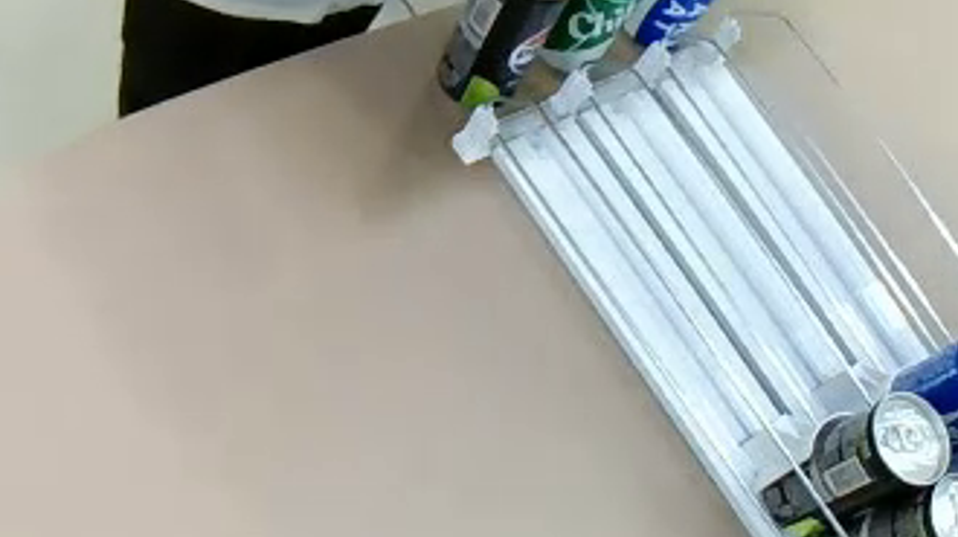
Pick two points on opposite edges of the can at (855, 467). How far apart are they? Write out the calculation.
Physical size ~ 5.2 cm
Edges: (835, 418), (870, 504)
Size in the image = sqrt((870 - 835)**2 + (504 - 418)**2) = 93 px
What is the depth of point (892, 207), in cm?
78.9
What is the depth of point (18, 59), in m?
1.361
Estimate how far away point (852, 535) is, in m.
0.582
